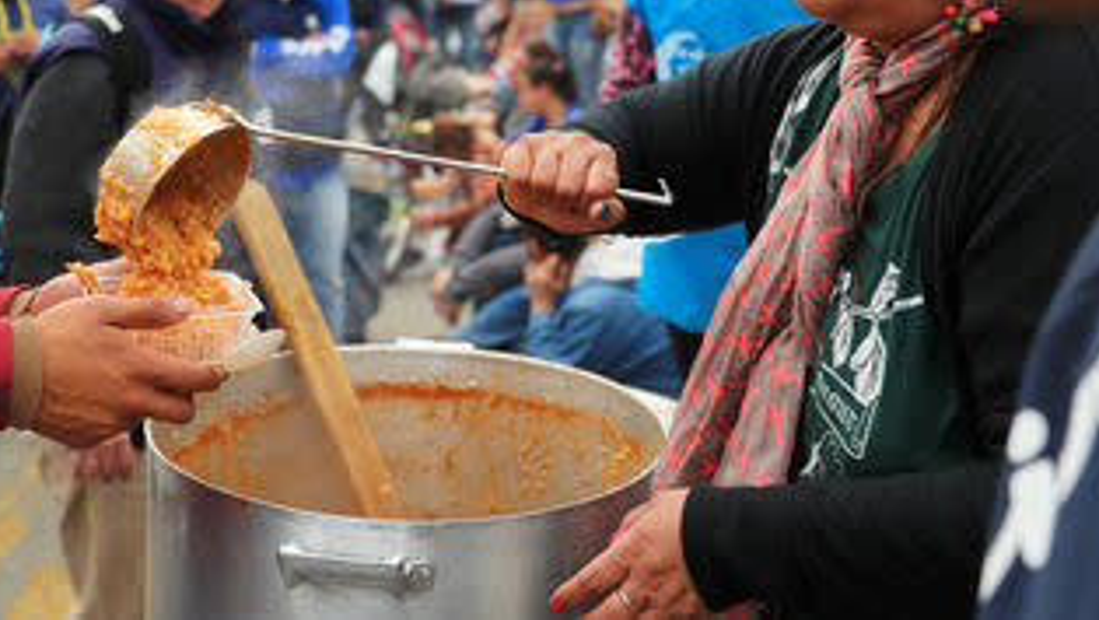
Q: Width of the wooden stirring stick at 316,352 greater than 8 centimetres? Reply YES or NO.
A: NO
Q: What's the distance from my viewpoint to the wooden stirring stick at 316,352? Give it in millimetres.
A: Looks like 1888 millimetres.
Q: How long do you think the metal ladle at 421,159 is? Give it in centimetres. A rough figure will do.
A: 48 centimetres, roughly.
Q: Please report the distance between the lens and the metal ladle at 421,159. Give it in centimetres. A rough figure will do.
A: 170 centimetres from the camera.
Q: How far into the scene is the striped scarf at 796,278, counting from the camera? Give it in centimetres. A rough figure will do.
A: The depth is 157 centimetres.
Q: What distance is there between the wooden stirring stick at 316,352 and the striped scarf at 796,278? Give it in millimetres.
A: About 558 millimetres, straight-line.
